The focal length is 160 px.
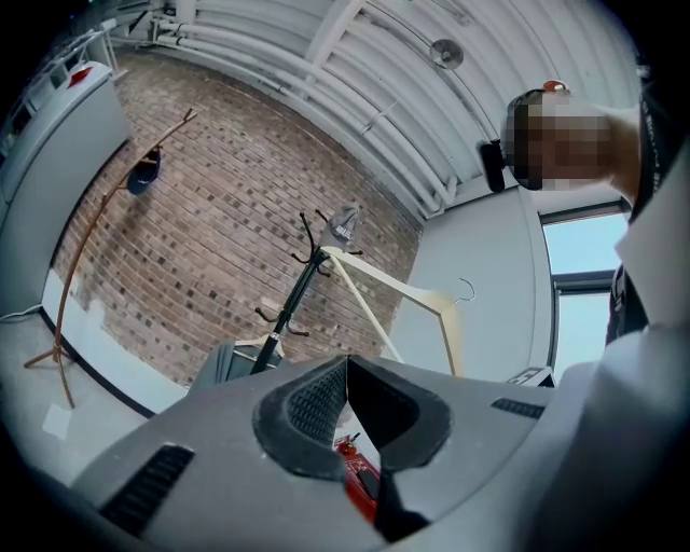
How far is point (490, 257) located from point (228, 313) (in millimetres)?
1830

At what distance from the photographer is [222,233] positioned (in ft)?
2.660

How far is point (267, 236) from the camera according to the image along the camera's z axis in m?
0.944

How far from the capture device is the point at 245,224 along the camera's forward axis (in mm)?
878

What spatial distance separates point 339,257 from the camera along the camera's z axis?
311 mm

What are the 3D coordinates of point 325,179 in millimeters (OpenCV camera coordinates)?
(-159, -749, 1163)

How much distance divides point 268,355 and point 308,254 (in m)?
0.658

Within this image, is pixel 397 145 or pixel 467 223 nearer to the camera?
pixel 397 145

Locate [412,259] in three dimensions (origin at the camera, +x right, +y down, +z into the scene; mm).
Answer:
(681, -160, 1583)

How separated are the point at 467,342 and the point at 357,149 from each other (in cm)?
175.1

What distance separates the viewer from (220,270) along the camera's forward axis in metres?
0.798

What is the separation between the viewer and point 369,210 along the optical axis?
4.443 ft

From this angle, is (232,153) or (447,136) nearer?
(232,153)

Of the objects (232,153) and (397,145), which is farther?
(397,145)

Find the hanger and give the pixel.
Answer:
(399, 290)

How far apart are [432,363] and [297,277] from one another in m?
1.095

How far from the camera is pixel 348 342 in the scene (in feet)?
3.829

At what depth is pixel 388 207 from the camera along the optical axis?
1476 mm
